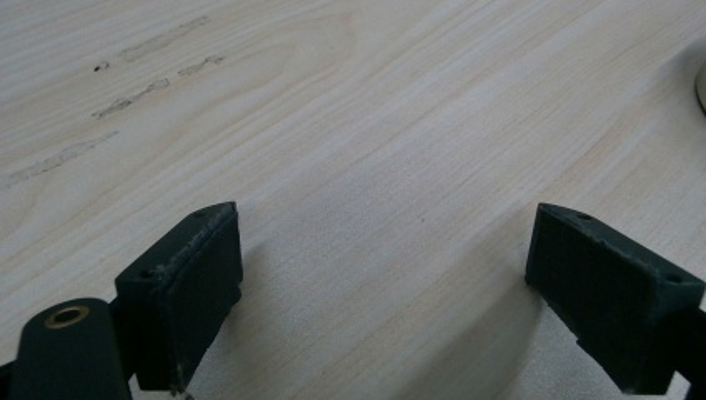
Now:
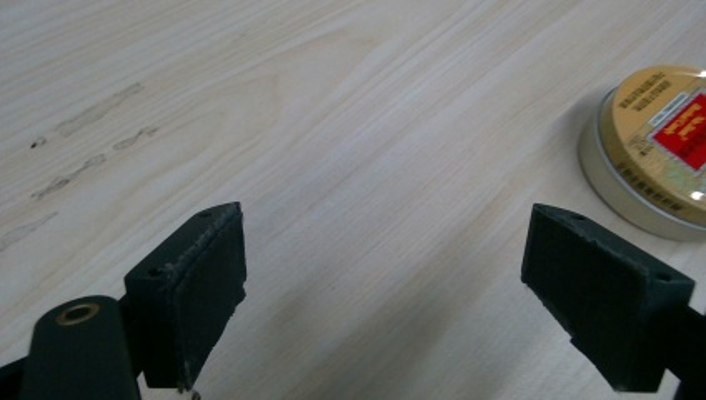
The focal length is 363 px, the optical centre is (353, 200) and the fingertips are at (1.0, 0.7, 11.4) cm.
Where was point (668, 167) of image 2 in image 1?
out of view
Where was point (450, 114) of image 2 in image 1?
[542, 54]
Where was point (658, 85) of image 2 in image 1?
out of view
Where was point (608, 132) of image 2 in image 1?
out of view
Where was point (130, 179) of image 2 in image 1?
[195, 103]
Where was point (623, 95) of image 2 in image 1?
out of view
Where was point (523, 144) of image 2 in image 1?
[629, 85]
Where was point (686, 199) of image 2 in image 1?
out of view
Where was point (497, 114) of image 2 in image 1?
[594, 55]
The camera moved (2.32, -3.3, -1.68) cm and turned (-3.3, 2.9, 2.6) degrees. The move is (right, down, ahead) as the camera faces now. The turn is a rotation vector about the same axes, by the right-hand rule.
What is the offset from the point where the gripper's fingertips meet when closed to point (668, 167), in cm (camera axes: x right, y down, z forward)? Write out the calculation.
Same point in image 1: out of view, so can't triangulate
Estimated depth ≈ 12.8 cm
Right of the camera ≈ 11.3 cm
Down from the camera ≈ -1.2 cm
From the fingertips = (right, down, depth) − fingertips = (11.3, -1.2, 12.8) − (1.0, 0.7, 11.4) = (10.3, -1.9, 1.4) cm
Would closing now pinch that exact spot? no
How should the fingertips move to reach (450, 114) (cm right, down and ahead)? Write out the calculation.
Same point in image 1: (542, 54)
Lens distortion: small
Without the rotation = (542, 54) rotated by (3.3, -2.9, -2.6) degrees = (516, 25)
Parallax in y = 25 − 114 = -89 px
Pixels from centre = 25 − 200 = -175 px
Depth = (focal length × move down − pixels from centre × move ahead) / parallax = (363 × (-3.3) − (-175) × (-1.68)) / (-89) = (-1197.9 − 294) / (-89) = -1491.9 / (-89) = 16.8 cm
Right of the camera = (x − centre x) × depth / focal length = (450 − 353) × 16.8 / 363 = 4.5 cm
Down from the camera = (y − centre y) × depth / focal length = (114 − 200) × 16.8 / 363 = -4.0 cm
From the fingertips = (right, down, depth) − fingertips = (4.5, -4.0, 16.8) − (1.0, 0.7, 11.4) = (3.5, -4.7, 5.4) cm
Would closing now pinch that exact spot? no
